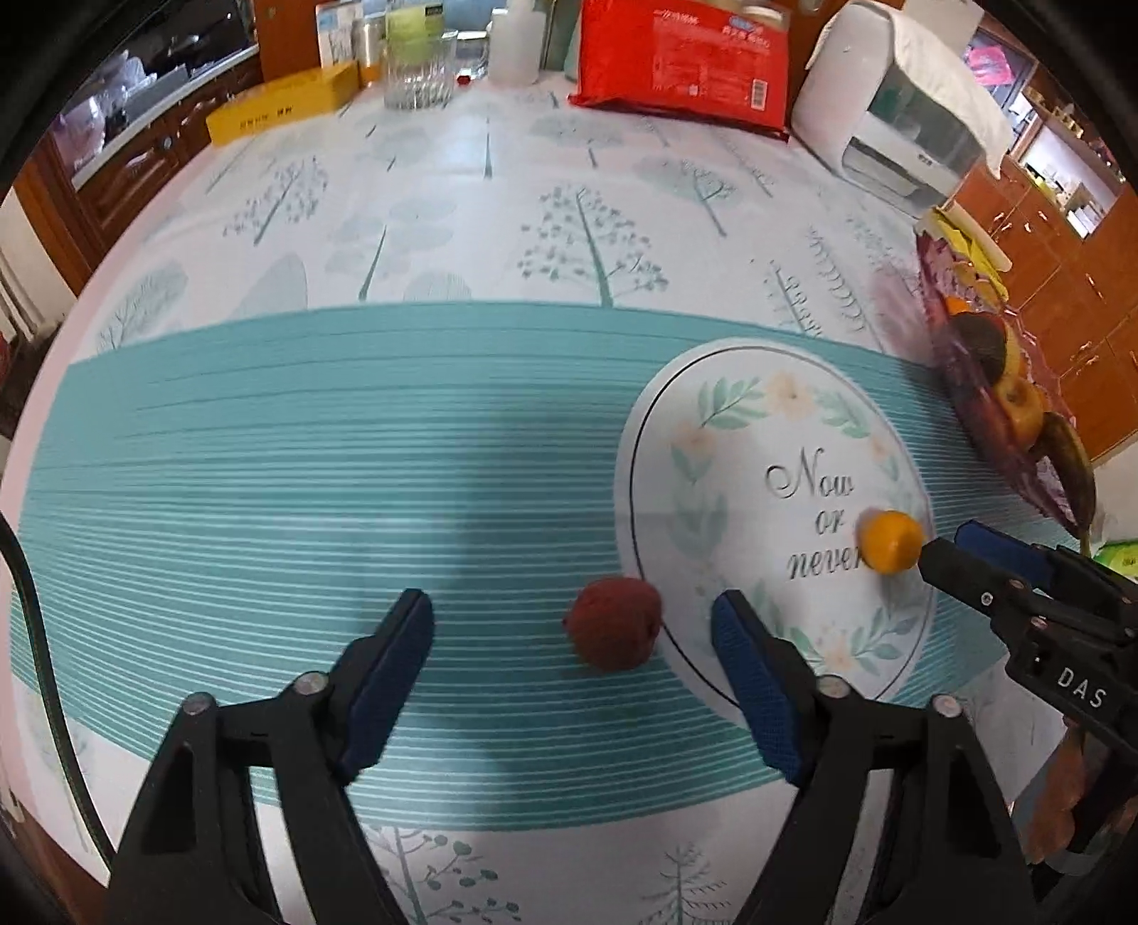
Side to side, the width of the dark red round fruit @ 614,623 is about 3.1 centimetres.
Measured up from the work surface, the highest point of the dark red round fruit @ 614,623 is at 2.8 centimetres.
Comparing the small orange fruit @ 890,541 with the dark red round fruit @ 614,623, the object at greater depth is the small orange fruit.
